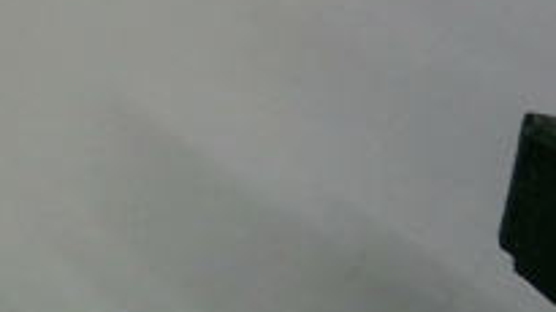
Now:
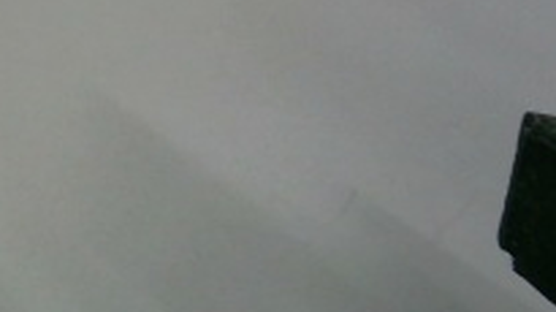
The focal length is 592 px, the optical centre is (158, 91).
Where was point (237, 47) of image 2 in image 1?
[243, 98]
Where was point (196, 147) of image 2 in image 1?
[203, 203]
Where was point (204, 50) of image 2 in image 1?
[210, 100]
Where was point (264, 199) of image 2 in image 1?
[272, 258]
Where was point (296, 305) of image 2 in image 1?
out of view
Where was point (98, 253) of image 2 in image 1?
out of view
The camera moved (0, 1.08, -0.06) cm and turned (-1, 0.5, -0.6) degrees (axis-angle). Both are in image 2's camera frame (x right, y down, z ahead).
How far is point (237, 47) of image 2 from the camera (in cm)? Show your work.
Match in image 1: (243, 98)
Lens distortion: small
Corrected for the turn = (243, 98) rotated by (1, -0.5, 0.6) degrees = (238, 89)
Parallax in y = 89 - 47 = 42 px
Pixels from centre = 89 - 91 = -2 px
Depth = (focal length · move down - pixels from centre · move ahead) / parallax = (592 · 1.08 - (-2) · (-0.06)) / 42 = (639.36 - 0.12) / 42 = 639.24 / 42 = 15.2 cm
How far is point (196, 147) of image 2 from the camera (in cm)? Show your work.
Match in image 1: (203, 203)
Lens distortion: small
Corrected for the turn = (203, 203) rotated by (1, -0.5, 0.6) degrees = (197, 193)
Parallax in y = 193 - 147 = 46 px
Pixels from centre = 193 - 91 = 102 px
Depth = (focal length · move down - pixels from centre · move ahead) / parallax = (592 · 1.08 - 102 · (-0.06)) / 46 = (639.36 - (-6.12)) / 46 = 645.48 / 46 = 14.0 cm
